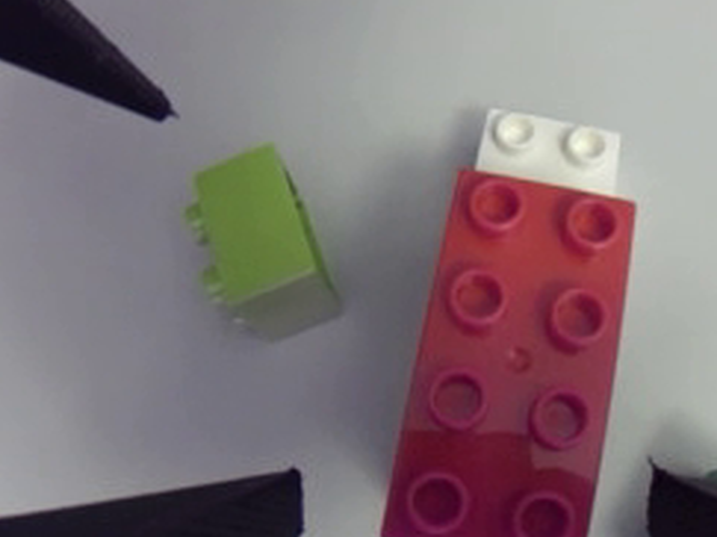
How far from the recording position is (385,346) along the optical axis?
0.505 ft

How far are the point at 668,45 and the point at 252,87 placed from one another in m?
0.119

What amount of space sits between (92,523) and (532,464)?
65mm

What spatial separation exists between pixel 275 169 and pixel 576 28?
0.100 metres

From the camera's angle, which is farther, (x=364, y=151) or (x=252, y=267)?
(x=364, y=151)

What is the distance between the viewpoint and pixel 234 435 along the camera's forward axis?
15.3 centimetres

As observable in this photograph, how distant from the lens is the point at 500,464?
0.100m

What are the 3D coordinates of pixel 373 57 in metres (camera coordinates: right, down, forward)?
(0.003, -0.059, 0.182)

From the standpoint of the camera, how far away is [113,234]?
17.5 cm

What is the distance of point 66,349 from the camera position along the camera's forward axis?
16.7 cm

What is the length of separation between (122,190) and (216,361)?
0.190 feet

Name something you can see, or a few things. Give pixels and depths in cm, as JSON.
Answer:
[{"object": "white brick", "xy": [550, 137], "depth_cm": 14.5}, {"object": "long red brick", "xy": [517, 364], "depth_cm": 10.8}, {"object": "loose lime brick", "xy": [261, 246], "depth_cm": 13.3}]

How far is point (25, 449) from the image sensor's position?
16.0 centimetres

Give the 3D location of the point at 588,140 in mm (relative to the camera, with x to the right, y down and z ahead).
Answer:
(50, -29, 142)

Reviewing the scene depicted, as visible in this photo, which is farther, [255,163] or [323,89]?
[323,89]

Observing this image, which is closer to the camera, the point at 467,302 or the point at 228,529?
the point at 228,529

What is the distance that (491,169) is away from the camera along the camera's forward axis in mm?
145

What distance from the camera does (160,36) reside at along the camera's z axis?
197 millimetres
